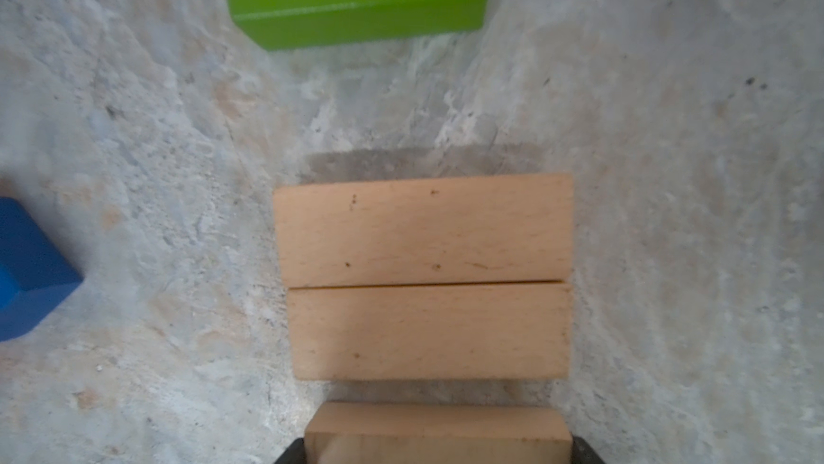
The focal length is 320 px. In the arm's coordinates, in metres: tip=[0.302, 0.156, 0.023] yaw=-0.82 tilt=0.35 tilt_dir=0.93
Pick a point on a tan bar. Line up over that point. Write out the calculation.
Tan bar: at (439, 455)
Where the gripper would land: (434, 457)
Error right in the image ≈ 0.002 m
Error up in the image ≈ 0.004 m
Image right, in the arm's axes = (cos(yaw), sin(yaw)) = (cos(-0.82), sin(-0.82)) = (0.682, -0.731)
Image up, in the arm's axes = (-sin(yaw), cos(yaw)) = (0.731, 0.682)
Move = error right × image right + error up × image up = 0.002 × (0.682, -0.731) + 0.004 × (0.731, 0.682) = (0.004, 0.001) m
New position = tip + move = (0.302, 0.156) + (0.004, 0.001) = (0.306, 0.157) m
Length of the move = √(0.004² + 0.001²) = 0.004 m
Lined up before the move (within 0.02 m)? 0.004 < 0.02, so yes
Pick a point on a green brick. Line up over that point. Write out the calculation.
Green brick: at (354, 6)
Where the gripper would land: (434, 457)
Error right in the image ≈ -0.017 m
Error up in the image ≈ 0.109 m
Image right, in the arm's axes = (cos(yaw), sin(yaw)) = (cos(-0.82), sin(-0.82)) = (0.682, -0.731)
Image up, in the arm's axes = (-sin(yaw), cos(yaw)) = (0.731, 0.682)
Move = error right × image right + error up × image up = -0.017 × (0.682, -0.731) + 0.109 × (0.731, 0.682) = (0.068, 0.087) m
New position = tip + move = (0.302, 0.156) + (0.068, 0.087) = (0.370, 0.243) m
Length of the move = √(0.068² + 0.087²) = 0.110 m
Lined up before the move (within 0.02 m)? 0.110 ≥ 0.02, so no
